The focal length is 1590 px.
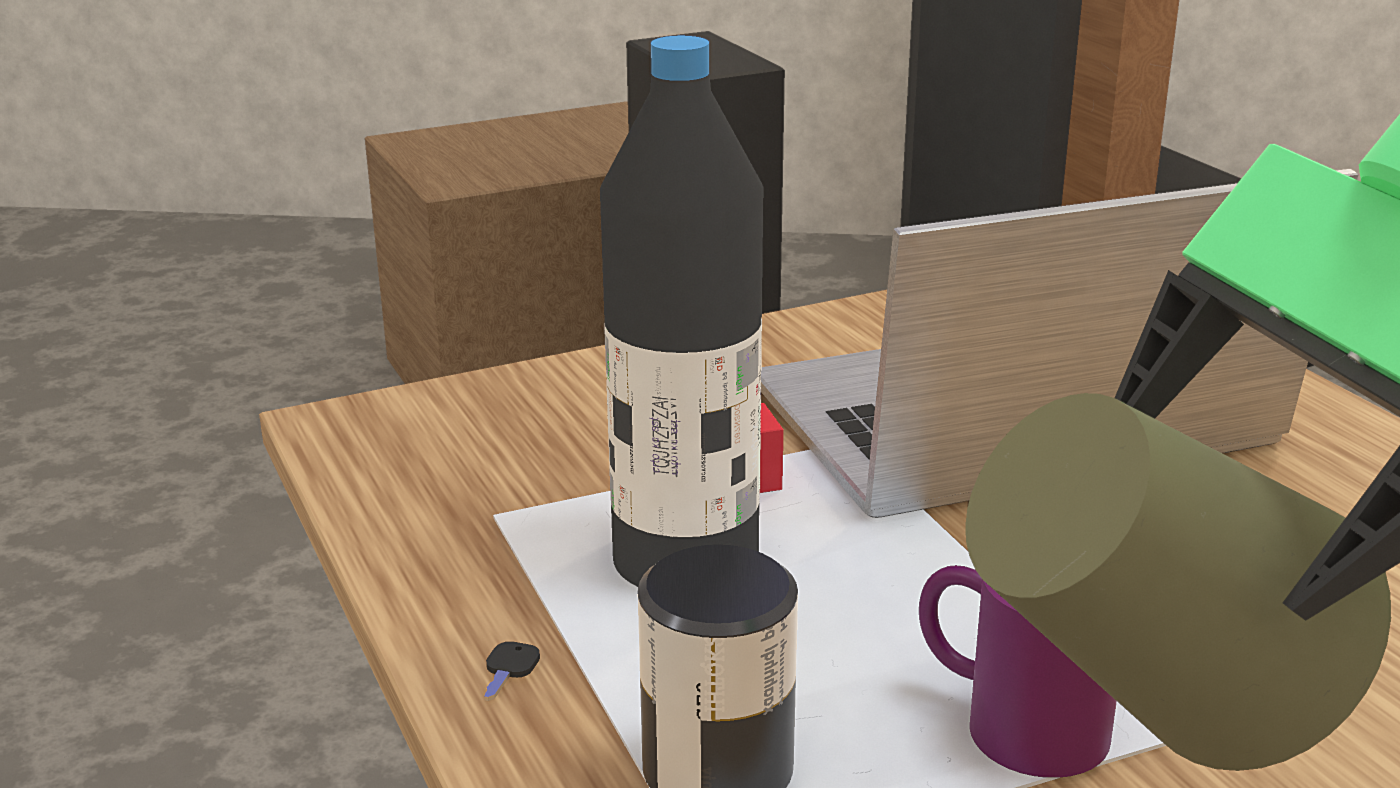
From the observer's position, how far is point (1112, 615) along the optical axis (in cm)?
42.6

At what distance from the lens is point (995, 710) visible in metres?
0.78

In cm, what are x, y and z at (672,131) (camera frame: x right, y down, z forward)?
(-1.4, -13.5, 81.9)

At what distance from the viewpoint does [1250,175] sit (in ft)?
1.61

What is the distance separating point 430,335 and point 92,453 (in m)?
0.67

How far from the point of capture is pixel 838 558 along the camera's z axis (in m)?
0.96

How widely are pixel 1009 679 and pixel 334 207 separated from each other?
11.626 feet

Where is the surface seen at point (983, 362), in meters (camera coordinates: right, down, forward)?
(0.170, -0.019, 0.957)

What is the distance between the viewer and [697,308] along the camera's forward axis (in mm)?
841

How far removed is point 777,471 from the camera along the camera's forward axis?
102.2 centimetres

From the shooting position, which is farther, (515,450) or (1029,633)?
(515,450)

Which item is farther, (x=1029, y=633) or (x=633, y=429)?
(x=633, y=429)

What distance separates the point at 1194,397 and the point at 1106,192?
4.060ft

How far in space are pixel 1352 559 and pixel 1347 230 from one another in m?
0.10

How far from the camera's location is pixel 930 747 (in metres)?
0.80

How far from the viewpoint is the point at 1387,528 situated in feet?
1.34

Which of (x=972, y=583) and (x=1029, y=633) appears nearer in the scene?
(x=1029, y=633)
